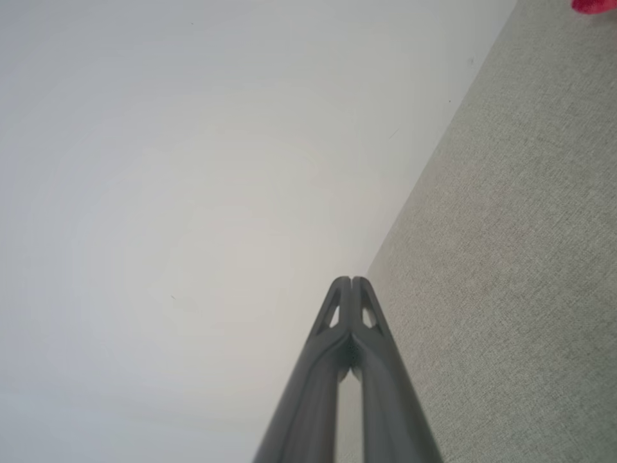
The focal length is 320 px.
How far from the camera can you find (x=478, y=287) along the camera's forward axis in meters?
0.205

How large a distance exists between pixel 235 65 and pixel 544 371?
572mm

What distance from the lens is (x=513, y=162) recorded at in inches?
8.59

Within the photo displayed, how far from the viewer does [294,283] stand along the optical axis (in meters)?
0.702

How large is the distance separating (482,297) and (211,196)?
533mm

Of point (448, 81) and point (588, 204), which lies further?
point (448, 81)

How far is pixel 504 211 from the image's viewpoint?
20.9 cm

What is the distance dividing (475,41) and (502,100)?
33.2 centimetres

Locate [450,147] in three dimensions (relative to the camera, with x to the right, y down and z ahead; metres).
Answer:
(0.153, -0.091, 0.333)

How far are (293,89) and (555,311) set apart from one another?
0.515 meters

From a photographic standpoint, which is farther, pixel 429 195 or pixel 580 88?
pixel 429 195

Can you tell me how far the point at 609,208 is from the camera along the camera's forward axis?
0.449 ft

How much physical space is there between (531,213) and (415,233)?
16.1 cm

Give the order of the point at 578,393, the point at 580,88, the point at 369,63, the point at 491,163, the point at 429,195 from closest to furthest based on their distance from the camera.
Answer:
the point at 578,393
the point at 580,88
the point at 491,163
the point at 429,195
the point at 369,63

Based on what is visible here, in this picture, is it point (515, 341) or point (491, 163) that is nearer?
point (515, 341)

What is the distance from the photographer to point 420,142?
57.6 cm

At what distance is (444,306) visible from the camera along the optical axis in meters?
0.235

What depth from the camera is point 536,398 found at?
0.459ft

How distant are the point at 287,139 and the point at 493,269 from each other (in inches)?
18.06

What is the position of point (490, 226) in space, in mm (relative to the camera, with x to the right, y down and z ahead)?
(132, -5, 217)

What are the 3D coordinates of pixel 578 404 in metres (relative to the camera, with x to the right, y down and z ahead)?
(0.121, 0.078, 0.121)

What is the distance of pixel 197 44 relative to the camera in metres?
0.527

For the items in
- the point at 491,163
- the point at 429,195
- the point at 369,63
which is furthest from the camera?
the point at 369,63
